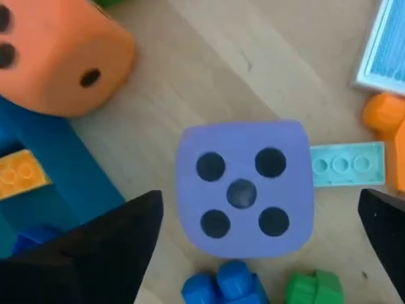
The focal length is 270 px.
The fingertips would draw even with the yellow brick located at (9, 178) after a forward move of 109 mm.
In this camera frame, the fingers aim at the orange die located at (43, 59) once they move up.
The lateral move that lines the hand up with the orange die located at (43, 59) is 124 mm left.
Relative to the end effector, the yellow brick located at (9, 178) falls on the left.
